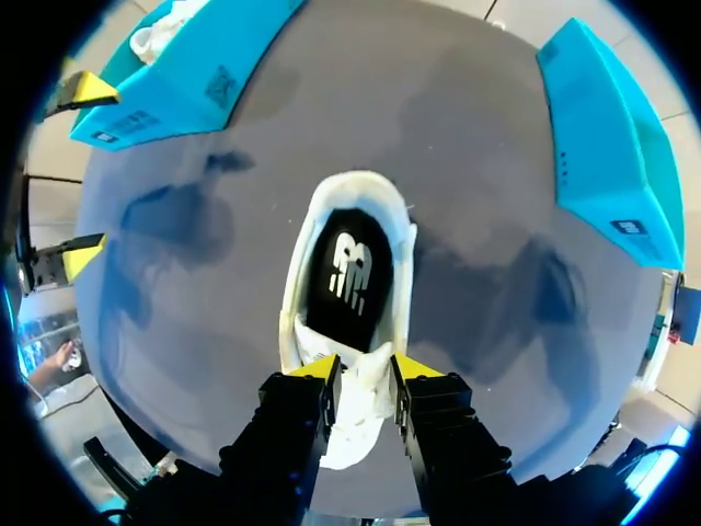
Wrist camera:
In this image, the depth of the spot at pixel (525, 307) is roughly twenty-two centimetres.
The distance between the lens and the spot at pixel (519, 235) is twenty-one centimetres.
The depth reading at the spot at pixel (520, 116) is nineteen centimetres.
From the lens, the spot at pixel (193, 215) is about twenty-one centimetres away.
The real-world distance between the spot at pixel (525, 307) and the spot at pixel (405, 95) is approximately twenty-seven centimetres.
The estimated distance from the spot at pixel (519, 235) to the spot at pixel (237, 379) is thirty-seven centimetres.
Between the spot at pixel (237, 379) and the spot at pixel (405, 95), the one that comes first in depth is the spot at pixel (405, 95).
